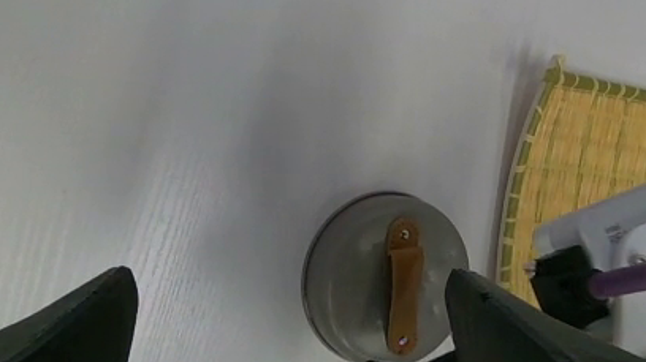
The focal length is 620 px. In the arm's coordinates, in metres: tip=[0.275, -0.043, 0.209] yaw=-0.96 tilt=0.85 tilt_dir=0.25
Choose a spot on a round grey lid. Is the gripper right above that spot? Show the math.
Round grey lid: pixel (349, 285)
Going straight down, the gripper lands at: (159, 210)
Offset right in the picture ≈ 0.104 m
Offset up in the picture ≈ -0.043 m
Picture right, in the arm's axes = (cos(yaw), sin(yaw)) = (cos(-0.96), sin(-0.96)) = (0.574, -0.819)
Picture up, in the arm's axes = (-sin(yaw), cos(yaw)) = (0.819, 0.574)
Move = offset right * picture right + offset up * picture up = 0.104 * (0.574, -0.819) + (-0.043) * (0.819, 0.574) = (0.024, -0.110) m
Target = tip + move = (0.275, -0.043) + (0.024, -0.110) = (0.299, -0.153) m
Length of the move = sqrt(0.024^2 + (-0.110)^2) = 0.113 m
Lined up (within 0.02 m)? 0.113 >= 0.02, so no
